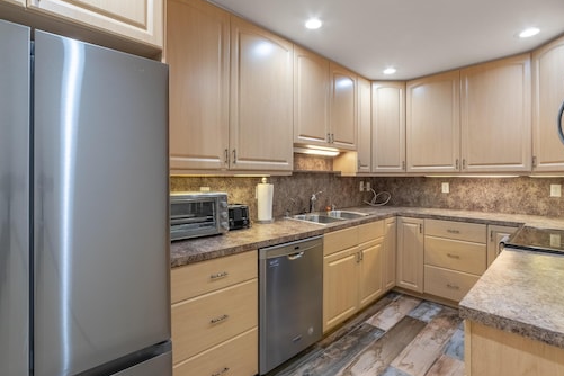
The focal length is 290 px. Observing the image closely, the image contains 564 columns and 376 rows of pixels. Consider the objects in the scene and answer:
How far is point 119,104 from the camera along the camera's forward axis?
1.08 metres

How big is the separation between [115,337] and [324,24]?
214 cm

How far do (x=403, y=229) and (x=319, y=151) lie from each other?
3.94ft

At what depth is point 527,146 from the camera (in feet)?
8.04

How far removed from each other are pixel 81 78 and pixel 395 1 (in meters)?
1.74

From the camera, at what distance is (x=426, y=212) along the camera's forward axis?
302cm

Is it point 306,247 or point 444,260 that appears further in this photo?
point 444,260

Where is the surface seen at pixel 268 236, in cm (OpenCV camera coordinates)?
(-8, 30, 186)

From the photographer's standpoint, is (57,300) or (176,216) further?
(176,216)

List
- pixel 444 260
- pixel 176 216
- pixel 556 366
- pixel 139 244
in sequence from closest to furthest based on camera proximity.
1. pixel 556 366
2. pixel 139 244
3. pixel 176 216
4. pixel 444 260

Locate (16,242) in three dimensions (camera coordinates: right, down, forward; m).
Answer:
(-0.79, 0.16, 0.91)

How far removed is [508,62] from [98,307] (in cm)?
337

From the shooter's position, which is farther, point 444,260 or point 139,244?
point 444,260

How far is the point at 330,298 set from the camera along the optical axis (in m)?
2.30

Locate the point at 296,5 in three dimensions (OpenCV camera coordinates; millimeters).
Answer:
(94, -1150, 1800)

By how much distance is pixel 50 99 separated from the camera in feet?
3.11

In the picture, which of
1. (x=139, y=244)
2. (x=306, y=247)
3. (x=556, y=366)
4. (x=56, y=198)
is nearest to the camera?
(x=556, y=366)

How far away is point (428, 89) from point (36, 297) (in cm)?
340

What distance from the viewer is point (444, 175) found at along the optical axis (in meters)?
3.01

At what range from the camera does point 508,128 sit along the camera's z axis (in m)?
2.55

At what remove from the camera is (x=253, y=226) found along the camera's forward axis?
2.21m

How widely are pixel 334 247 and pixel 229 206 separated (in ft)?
2.89

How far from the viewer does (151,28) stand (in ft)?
4.14
